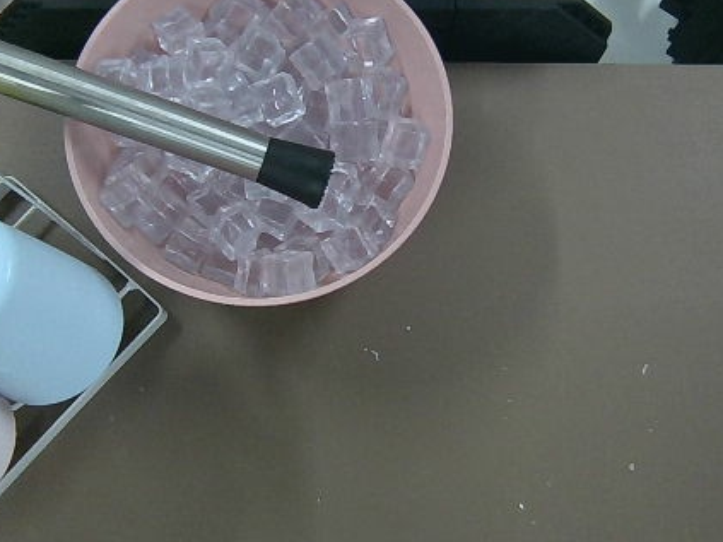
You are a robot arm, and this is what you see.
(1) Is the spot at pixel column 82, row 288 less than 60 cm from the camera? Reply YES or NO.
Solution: YES
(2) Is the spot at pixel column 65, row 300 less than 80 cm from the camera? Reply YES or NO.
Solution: YES
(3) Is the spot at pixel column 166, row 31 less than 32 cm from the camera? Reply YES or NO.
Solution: NO
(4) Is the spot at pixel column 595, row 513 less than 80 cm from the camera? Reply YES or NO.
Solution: YES
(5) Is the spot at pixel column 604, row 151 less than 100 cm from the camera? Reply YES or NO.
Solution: YES
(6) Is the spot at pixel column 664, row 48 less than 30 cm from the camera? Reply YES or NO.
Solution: NO
